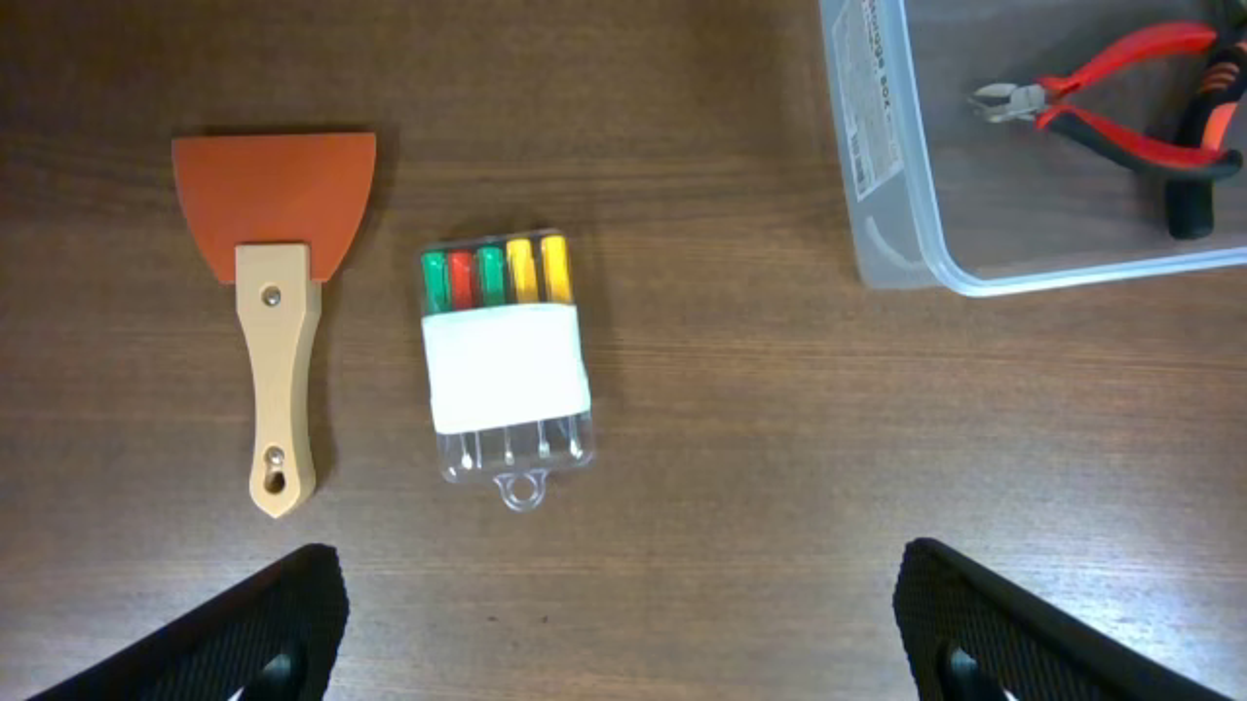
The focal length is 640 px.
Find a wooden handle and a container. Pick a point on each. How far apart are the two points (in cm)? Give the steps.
Wooden handle: pixel (279, 293), depth ~ 29.7 cm
Container: pixel (509, 380), depth ~ 28.2 cm
Offset in the image plane ~ 11.9 cm
Depth offset = 29.7 - 28.2 = 1.5 cm
Total distance = sqrt(offset in the image plane**2 + depth offset**2) = sqrt(11.9**2 + 1.5**2) = 12.0 cm
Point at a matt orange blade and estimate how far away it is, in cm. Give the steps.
Location: (269, 187)
Opposite edges: (183, 211), (364, 206)
Apparent span = sqrt((364 - 183)**2 + (211 - 206)**2) = 181 px
True span ~ 8.7 cm
Depth = focal length * true span / apparent span = 640 * 8.7 / 181 = 30.8 cm
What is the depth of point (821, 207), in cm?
30.9
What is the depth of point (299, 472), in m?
0.299
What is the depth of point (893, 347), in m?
0.309
